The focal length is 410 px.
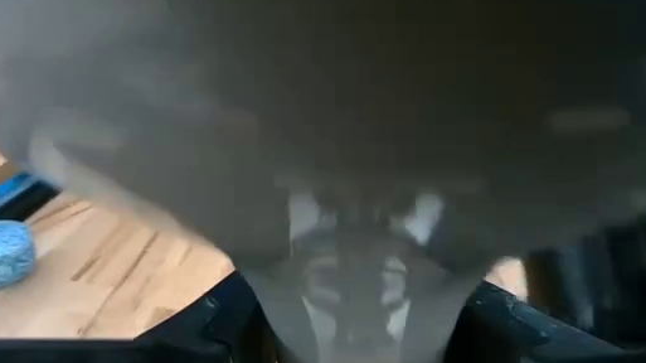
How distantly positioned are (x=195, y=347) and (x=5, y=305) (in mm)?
353

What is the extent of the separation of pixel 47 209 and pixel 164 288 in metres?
0.188

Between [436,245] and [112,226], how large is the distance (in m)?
0.433

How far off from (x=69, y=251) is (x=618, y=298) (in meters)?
0.416

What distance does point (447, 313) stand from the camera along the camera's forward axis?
6.7 cm

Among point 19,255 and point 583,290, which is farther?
point 19,255

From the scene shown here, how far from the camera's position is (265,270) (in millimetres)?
65

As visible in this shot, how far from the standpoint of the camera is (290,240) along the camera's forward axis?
62mm

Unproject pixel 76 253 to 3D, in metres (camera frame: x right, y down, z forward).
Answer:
(-0.237, 0.069, 0.373)

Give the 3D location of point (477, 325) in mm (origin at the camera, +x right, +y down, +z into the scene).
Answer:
(25, 24, 68)

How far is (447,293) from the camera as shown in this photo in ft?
0.215

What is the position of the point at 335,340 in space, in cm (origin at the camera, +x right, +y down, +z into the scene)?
(0.2, 2.6, 6.6)

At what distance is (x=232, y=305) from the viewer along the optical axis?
70mm

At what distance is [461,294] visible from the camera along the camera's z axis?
67 mm

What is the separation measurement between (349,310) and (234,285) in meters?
0.025

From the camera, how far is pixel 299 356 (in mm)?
69

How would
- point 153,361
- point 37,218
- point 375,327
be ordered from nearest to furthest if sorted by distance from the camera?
point 153,361
point 375,327
point 37,218

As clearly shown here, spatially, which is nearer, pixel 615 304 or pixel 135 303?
pixel 615 304

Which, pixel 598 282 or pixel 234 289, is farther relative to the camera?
pixel 598 282

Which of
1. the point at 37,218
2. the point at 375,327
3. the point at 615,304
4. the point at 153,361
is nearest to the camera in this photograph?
the point at 153,361

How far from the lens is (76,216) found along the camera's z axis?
1.393 feet

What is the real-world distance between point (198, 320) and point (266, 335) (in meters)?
0.019

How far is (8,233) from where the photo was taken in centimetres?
32.7
